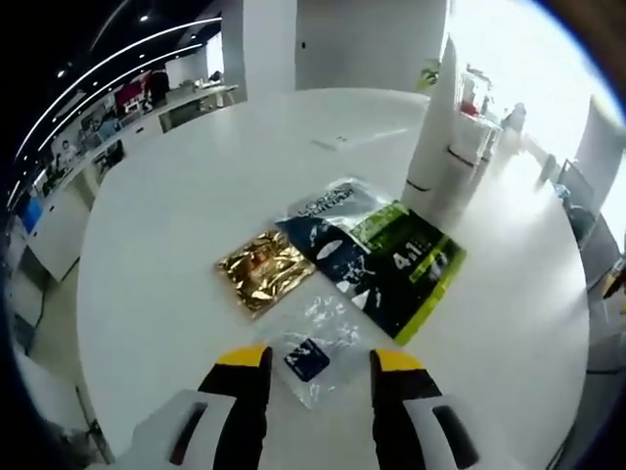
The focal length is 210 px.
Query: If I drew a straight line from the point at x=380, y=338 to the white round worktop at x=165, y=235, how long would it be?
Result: 23.3 cm
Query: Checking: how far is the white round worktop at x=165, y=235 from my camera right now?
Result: 18.1 cm
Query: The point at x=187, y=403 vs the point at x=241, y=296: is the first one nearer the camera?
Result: yes
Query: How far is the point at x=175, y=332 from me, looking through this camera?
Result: 12.4 cm
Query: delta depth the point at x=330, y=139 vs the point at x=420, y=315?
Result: 17.8 cm
